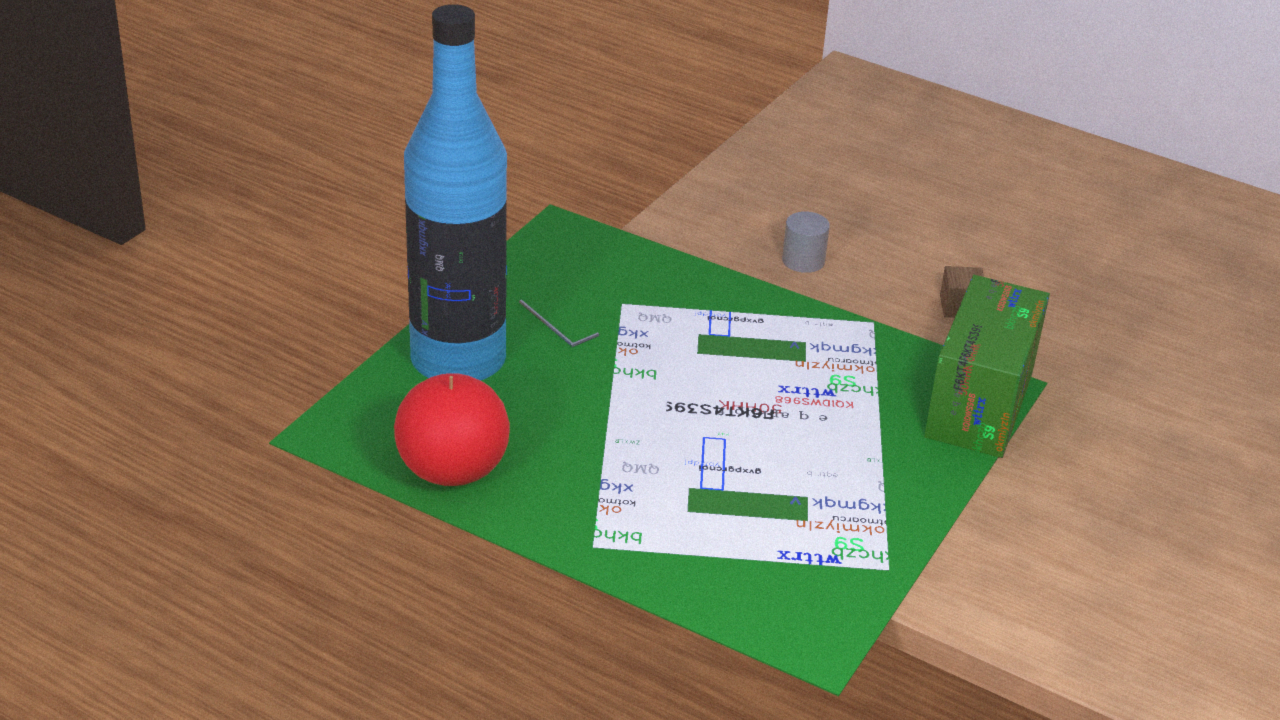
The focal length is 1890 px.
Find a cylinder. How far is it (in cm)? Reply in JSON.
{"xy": [805, 242], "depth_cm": 160.7}
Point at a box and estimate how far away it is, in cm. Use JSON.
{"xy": [986, 365], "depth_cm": 139.6}
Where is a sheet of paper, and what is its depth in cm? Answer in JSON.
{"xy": [744, 439], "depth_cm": 144.1}
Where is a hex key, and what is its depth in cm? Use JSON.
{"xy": [555, 330], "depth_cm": 153.6}
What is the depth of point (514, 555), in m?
2.27
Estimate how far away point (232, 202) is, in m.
2.85
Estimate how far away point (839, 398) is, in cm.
148.6
